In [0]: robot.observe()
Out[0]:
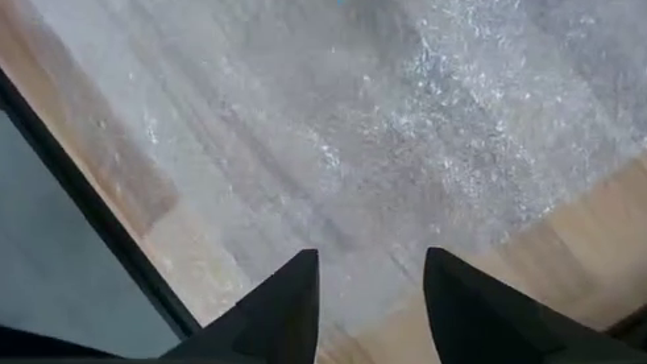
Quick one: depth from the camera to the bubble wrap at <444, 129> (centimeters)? 24 cm.
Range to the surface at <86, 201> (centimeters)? 30 cm.
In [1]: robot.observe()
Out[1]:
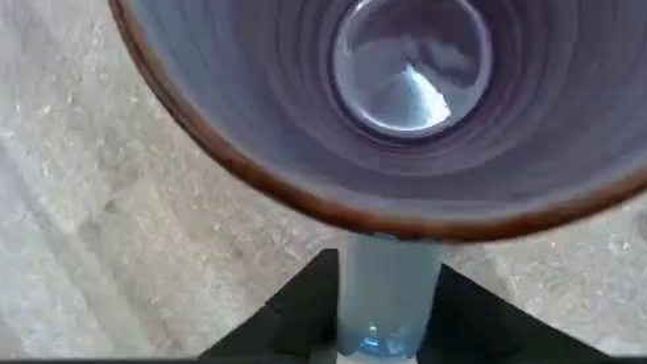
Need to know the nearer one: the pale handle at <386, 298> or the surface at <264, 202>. The pale handle at <386, 298>.
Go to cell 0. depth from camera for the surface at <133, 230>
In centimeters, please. 29 cm.
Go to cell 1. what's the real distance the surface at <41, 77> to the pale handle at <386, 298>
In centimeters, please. 17 cm.
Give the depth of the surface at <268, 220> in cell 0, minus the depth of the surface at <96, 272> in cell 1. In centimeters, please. 10 cm.
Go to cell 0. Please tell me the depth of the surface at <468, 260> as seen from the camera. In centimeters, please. 24 cm.
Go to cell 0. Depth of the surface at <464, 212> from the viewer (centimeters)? 24 cm.
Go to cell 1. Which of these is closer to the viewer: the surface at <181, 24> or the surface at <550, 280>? The surface at <181, 24>.
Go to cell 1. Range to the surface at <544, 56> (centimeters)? 11 cm.
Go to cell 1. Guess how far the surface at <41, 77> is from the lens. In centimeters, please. 17 cm.
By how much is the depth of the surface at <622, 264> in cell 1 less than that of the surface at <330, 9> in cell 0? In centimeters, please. 11 cm.
